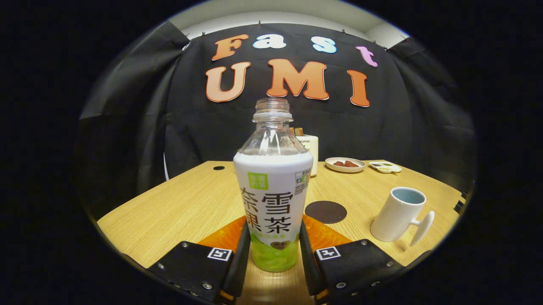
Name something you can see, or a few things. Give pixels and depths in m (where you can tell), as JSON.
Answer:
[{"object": "dark round coaster", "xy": [326, 212], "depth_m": 0.242}, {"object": "white mug", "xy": [397, 215]}, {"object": "wooden worktop", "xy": [178, 207], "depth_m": 0.241}, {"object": "juice bottle", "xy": [272, 186], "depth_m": 0.081}]

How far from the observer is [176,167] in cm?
71.7

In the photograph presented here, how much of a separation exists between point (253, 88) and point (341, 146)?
2.004ft

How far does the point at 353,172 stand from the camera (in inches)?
18.93

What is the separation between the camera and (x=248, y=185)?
85 mm

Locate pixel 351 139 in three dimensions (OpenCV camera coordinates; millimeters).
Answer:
(440, -126, 717)

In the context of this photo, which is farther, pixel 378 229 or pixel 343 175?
pixel 343 175

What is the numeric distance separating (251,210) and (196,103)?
2.781 feet

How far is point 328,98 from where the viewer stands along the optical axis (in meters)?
0.665

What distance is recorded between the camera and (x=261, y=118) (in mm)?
92

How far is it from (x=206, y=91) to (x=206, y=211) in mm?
759

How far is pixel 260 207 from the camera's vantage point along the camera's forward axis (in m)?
0.088

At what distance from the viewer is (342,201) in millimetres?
279

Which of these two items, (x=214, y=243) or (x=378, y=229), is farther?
(x=378, y=229)

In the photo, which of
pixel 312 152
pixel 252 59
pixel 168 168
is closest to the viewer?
pixel 312 152

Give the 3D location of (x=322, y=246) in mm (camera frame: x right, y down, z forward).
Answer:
(33, 73, 76)

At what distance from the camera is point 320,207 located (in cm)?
26.2

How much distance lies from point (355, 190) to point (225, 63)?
979 millimetres
